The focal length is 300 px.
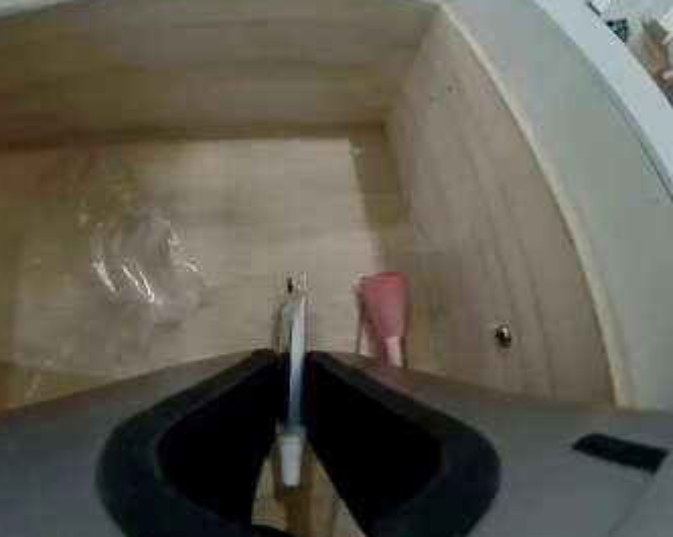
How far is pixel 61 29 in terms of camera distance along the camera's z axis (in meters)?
0.063

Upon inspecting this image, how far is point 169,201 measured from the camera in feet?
0.415

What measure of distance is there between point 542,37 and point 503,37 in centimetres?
1.5

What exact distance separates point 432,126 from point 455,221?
3.9 cm

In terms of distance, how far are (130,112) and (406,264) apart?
15.0 cm

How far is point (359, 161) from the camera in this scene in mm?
150

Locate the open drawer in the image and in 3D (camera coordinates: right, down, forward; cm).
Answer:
(181,61), at (-6.2, -8.2, 9.4)

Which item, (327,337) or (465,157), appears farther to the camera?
(327,337)

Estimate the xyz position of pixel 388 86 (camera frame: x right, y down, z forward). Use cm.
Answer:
(2.6, -8.3, 12.5)

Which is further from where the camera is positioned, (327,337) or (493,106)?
(327,337)

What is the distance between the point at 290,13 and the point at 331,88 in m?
0.042

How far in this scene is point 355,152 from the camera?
15.1 cm

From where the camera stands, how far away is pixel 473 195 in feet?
0.326

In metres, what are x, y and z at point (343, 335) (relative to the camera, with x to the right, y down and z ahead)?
(0.003, 0.028, 0.130)

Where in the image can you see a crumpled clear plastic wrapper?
(130, 264)

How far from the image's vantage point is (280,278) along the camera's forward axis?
5.11 inches

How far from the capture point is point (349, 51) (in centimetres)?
10.6

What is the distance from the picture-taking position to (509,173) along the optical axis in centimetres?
8.2

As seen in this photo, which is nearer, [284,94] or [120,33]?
[120,33]

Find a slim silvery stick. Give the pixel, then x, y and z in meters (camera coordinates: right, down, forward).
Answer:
[290,333], at (-0.018, 0.026, 0.123)
